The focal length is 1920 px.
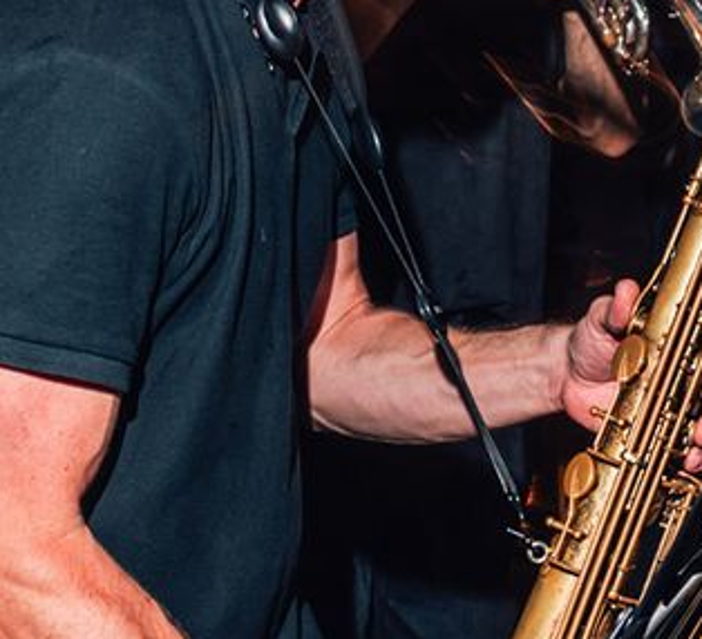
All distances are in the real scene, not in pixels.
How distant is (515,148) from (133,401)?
1965mm

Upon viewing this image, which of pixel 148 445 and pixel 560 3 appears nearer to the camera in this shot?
pixel 148 445

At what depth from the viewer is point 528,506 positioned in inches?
147

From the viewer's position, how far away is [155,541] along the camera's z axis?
6.97 ft

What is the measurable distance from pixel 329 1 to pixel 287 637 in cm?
84

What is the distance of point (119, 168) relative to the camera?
6.18ft

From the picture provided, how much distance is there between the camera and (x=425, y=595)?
157 inches

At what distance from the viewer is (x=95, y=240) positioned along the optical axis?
187cm

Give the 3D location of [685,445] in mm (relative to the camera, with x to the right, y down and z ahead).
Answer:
(487, 184, 2791)

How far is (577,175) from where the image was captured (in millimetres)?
7085

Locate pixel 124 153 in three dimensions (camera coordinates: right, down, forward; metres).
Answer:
(-0.22, -0.16, 1.89)

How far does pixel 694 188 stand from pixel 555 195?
316 cm

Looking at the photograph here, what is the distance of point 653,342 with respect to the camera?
2.72 meters

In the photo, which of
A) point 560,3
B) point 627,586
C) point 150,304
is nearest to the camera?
point 150,304

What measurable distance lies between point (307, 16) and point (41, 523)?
914 mm

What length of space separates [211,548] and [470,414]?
2.01 ft

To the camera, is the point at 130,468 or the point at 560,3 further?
the point at 560,3

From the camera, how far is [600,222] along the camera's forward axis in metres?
7.25

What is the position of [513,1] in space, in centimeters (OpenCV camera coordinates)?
(34, -67, 402)

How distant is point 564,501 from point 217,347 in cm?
79

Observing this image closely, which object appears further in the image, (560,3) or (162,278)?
(560,3)

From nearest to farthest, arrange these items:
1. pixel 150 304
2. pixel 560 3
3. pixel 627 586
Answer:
pixel 150 304
pixel 627 586
pixel 560 3

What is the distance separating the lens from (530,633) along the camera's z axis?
2.67m
